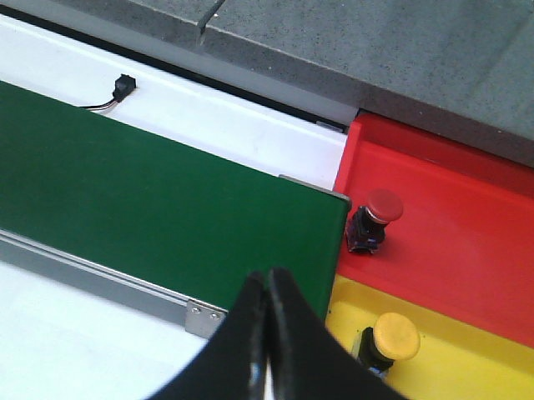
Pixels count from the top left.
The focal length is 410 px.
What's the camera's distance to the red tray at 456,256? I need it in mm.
488 millimetres.
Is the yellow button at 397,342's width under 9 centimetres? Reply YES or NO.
YES.
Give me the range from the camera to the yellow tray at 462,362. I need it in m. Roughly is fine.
0.41 metres.
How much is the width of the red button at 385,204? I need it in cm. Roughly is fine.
4 centimetres.
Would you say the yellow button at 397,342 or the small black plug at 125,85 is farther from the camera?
The small black plug.
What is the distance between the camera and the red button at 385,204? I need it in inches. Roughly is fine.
16 inches.
